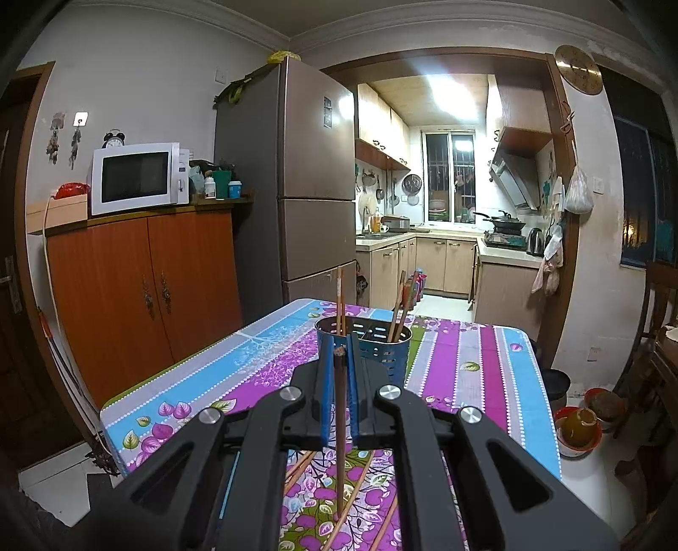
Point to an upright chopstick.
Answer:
(340, 441)

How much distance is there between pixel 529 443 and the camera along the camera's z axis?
0.849 ft

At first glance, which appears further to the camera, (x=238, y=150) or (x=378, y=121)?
(x=378, y=121)

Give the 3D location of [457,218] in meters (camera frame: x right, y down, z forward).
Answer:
(1.644, -0.877, 3.327)

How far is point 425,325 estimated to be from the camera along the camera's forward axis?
0.70 meters

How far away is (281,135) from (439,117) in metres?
2.73

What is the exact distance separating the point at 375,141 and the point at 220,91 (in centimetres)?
144.5

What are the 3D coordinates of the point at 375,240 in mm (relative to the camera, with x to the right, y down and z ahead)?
(306, -343, 2233)

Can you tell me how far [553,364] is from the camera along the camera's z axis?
1.12 metres

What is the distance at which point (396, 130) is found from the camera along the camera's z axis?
269.4cm

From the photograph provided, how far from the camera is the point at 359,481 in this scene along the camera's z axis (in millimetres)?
259

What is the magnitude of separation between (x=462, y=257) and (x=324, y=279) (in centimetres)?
222.5

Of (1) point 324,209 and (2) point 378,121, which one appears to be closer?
(1) point 324,209

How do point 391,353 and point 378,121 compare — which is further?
point 378,121

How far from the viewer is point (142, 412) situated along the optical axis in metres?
0.33

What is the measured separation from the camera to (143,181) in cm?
67.3

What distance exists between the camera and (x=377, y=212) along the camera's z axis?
3289mm

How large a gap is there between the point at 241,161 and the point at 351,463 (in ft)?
4.17
